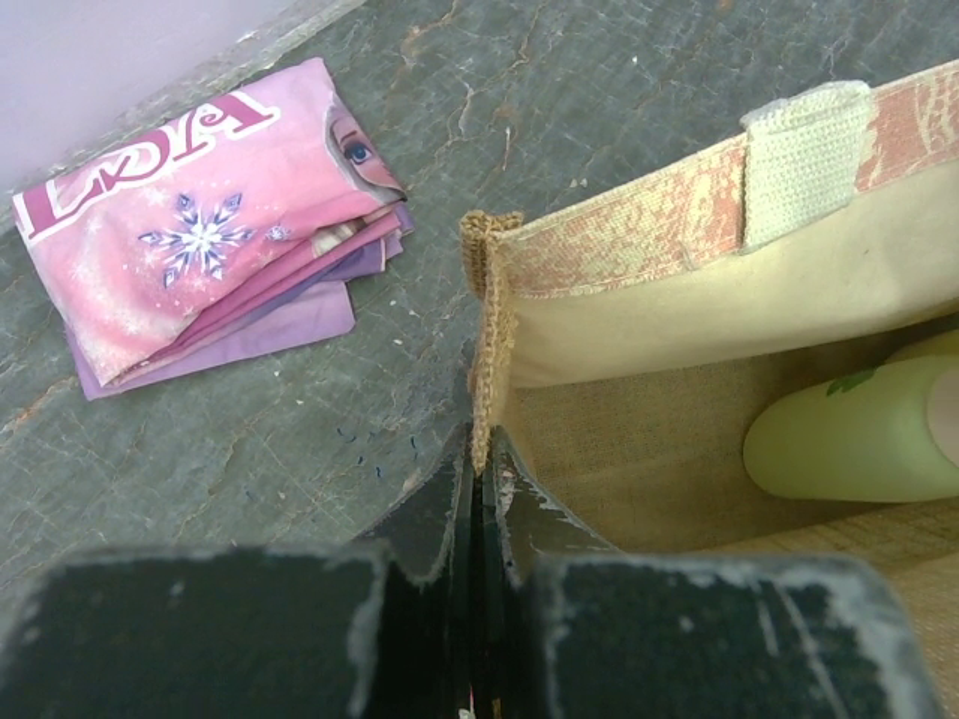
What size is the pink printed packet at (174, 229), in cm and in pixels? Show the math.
True size ≈ 21.2 cm
Edges: (52, 298), (359, 126)
Apparent size = √((359 - 52)² + (298 - 126)²) = 352 px
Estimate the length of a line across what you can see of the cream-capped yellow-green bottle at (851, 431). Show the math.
True size ≈ 6.0 cm
Edges: (851, 376), (851, 499)
Apparent size = 499 - 376 = 123 px
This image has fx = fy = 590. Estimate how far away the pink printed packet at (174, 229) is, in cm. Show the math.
Distance from the camera = focal length · true size / apparent size = 590 · 21.2 / 352 = 35.5 cm
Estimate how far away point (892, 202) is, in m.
0.170
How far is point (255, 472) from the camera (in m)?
0.361
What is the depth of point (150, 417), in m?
0.367
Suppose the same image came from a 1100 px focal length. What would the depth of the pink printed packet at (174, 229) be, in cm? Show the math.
Distance from the camera = focal length · true size / apparent size = 1100 · 21.2 / 352 = 66.2 cm
